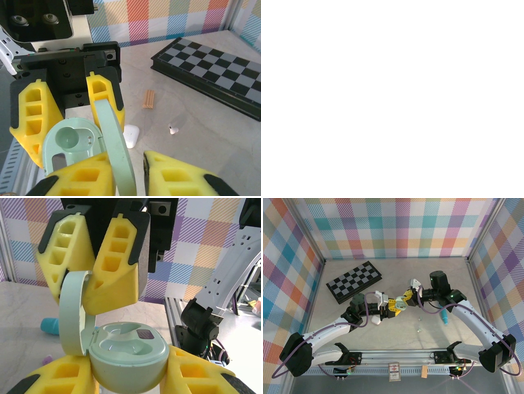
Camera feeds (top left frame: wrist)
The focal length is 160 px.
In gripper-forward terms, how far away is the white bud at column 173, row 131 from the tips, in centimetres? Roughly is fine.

25 cm

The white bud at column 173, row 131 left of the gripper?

no

